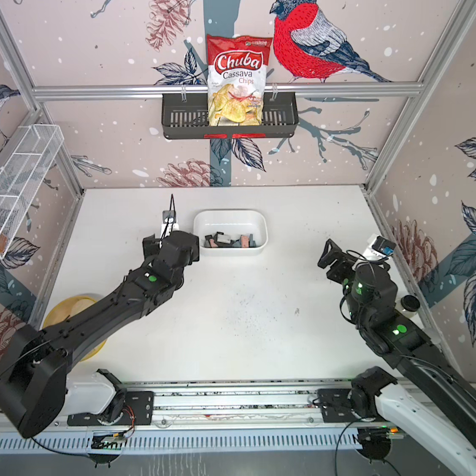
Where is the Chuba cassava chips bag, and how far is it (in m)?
(236, 65), 0.865 m
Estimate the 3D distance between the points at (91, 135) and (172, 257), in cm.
70.2
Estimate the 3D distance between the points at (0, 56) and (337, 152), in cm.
113.8
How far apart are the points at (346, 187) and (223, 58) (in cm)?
72.3
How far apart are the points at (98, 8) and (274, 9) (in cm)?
46.2
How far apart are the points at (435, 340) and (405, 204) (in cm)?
51.9
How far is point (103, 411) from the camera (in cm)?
62.5
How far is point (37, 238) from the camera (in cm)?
100.4
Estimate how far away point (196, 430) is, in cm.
71.8
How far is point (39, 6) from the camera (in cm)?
78.4
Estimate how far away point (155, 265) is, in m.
0.639
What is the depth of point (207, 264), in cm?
99.5
